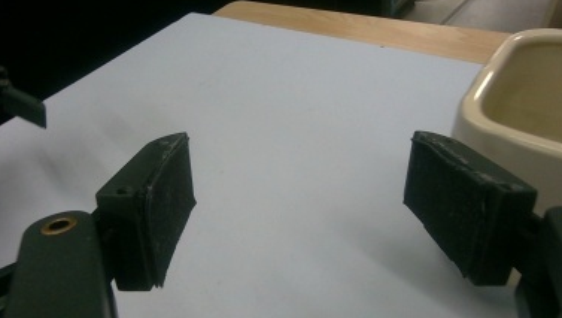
[request] Give the 3D distance separating the surface at (288, 309) and the surface at (400, 205).
(1) 4.8 cm (2) 10.5 cm
[reply] 2
[request] What's the 3D distance the surface at (251, 218) to the surface at (122, 93)?
(1) 9.0 cm (2) 31.3 cm (3) 16.8 cm
[reply] 2
[request] Depth of the surface at (251, 218) from the viewer?
(1) 14.5 cm (2) 44.0 cm (3) 25.2 cm
[reply] 3
[request] Compute the depth of the surface at (204, 247) in camera coordinates.
(1) 24.4 cm (2) 41.7 cm
[reply] 1
